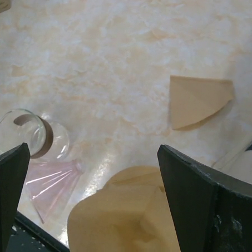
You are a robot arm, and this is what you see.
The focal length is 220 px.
The Euclidean distance from the gripper fingertips to the opened filter near (121, 216) is 4.1 inches.
